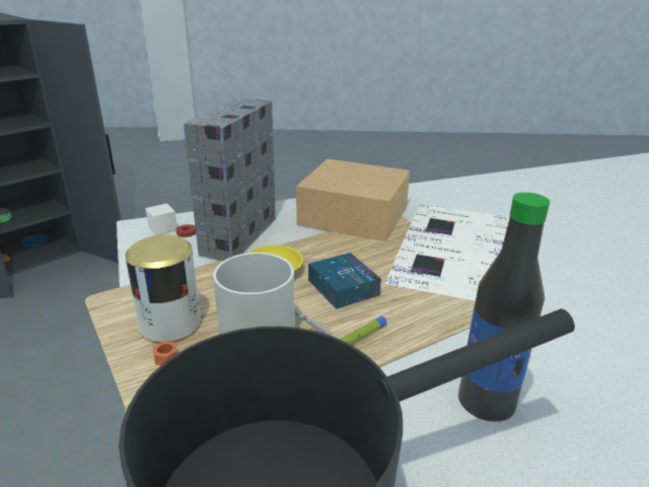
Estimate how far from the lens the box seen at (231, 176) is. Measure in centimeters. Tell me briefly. Approximately 73.7 cm.
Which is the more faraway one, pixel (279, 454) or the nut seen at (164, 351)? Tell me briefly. The nut seen at (164, 351) is farther.
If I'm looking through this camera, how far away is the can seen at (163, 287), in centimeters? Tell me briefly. It's about 58.4 cm away.
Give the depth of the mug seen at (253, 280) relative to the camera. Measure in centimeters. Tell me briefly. Its depth is about 65.6 cm.
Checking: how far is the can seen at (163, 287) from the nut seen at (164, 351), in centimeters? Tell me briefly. Estimated: 7.8 cm.
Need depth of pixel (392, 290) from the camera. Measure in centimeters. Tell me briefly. 73.0 cm.
